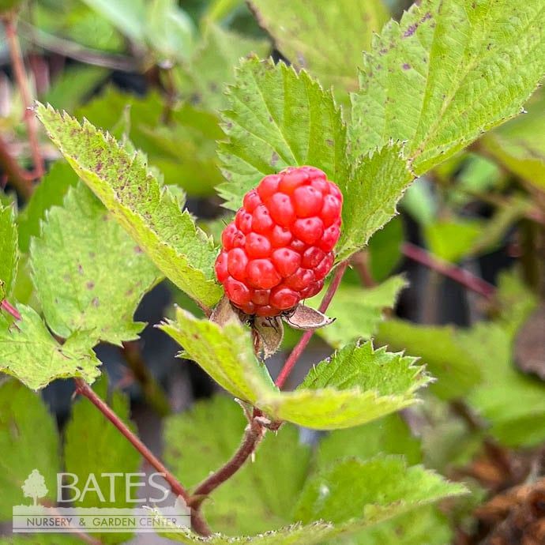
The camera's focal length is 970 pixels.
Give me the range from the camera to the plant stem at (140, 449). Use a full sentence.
The picture puts the plant stem at (140, 449) at a depth of 6.0 inches.

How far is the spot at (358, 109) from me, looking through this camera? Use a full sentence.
From the look of it, the spot at (358, 109) is 6.0 inches from the camera.

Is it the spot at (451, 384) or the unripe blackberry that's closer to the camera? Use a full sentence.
Between the spot at (451, 384) and the unripe blackberry, the one closer to the camera is the unripe blackberry.

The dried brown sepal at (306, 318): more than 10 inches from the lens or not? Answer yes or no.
no

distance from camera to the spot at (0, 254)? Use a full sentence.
Along the camera's viewing axis, the spot at (0, 254) is 5.8 inches out.

